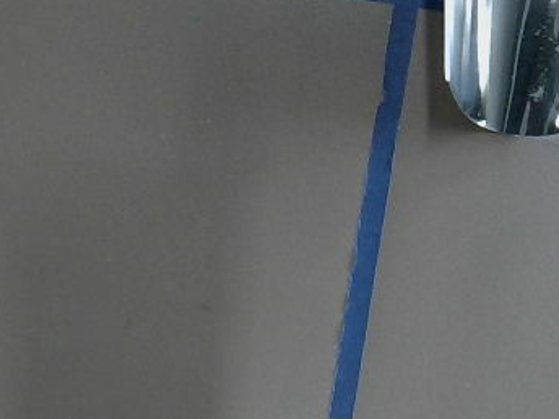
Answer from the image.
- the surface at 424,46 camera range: 12.0 in
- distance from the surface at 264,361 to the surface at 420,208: 3.5 in
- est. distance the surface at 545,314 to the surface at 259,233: 4.8 in
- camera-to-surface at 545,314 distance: 12.0 in
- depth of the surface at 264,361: 12.2 in
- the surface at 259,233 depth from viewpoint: 12.2 in
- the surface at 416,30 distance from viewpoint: 12.0 in
